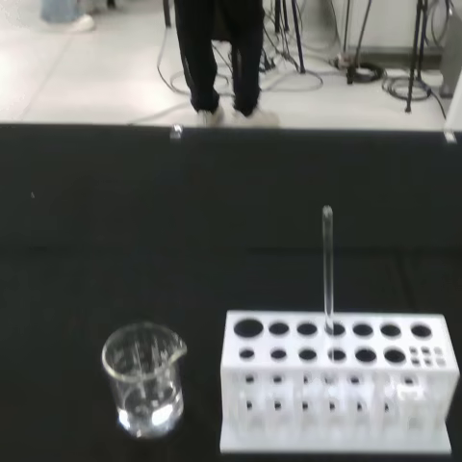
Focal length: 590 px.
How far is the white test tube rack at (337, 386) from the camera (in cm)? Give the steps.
Real size ~ 22.8 cm
Edge pixels: (220, 381), (457, 382)
Size in pixels = sqrt((457 - 220)**2 + (382 - 381)**2) = 237 px
Distance = focal length * real size / size in pixels = 590 * 22.8 / 237 = 56.8 cm
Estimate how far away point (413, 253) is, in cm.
82.7
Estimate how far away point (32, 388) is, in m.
0.63
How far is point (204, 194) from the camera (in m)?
0.91
